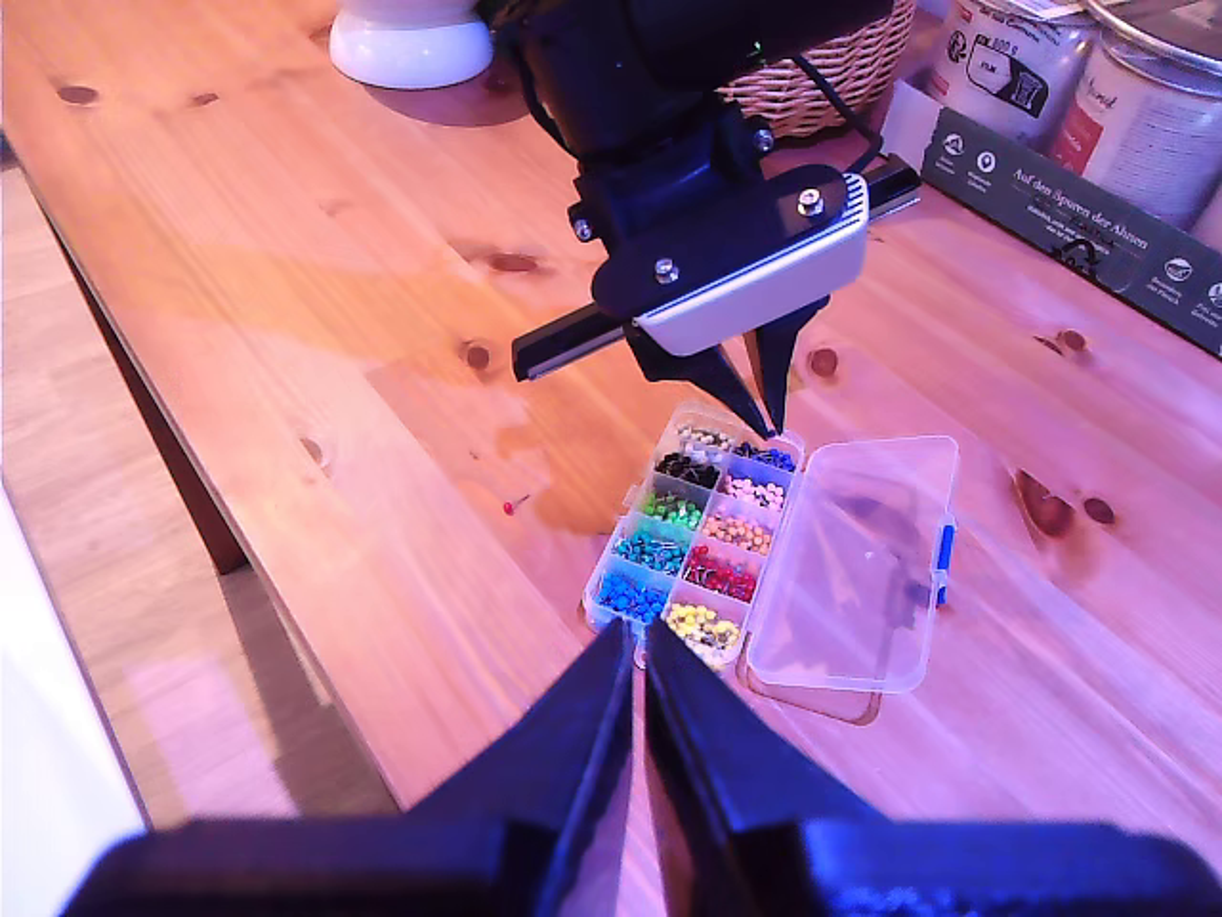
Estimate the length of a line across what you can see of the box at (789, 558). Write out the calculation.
True size ≈ 13.4 cm
Edge pixels: (611, 535), (948, 579)
Size in pixels = sqrt((948 - 611)^2 + (579 - 535)^2) = 340 px
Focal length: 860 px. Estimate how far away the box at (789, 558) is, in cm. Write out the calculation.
Depth = focal length * true size / size in pixels = 860 * 13.4 / 340 = 33.9 cm
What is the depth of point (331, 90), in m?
0.626
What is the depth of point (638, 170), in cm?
28.9
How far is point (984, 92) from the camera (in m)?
0.536
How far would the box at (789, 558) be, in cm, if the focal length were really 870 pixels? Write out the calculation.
Depth = focal length * true size / size in pixels = 870 * 13.4 / 340 = 34.3 cm
